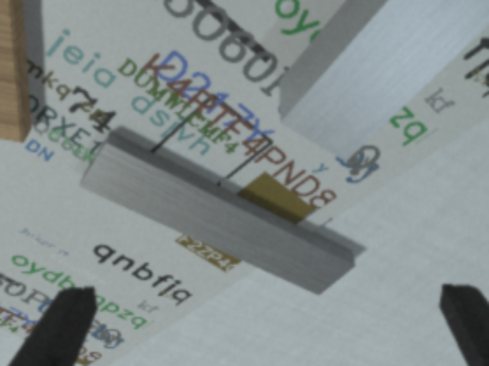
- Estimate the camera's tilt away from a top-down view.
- 41 deg
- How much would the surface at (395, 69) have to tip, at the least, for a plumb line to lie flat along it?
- 90 deg
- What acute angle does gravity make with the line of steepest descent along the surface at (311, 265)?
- 90 deg
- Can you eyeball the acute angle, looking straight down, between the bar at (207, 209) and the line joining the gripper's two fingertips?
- 34 deg
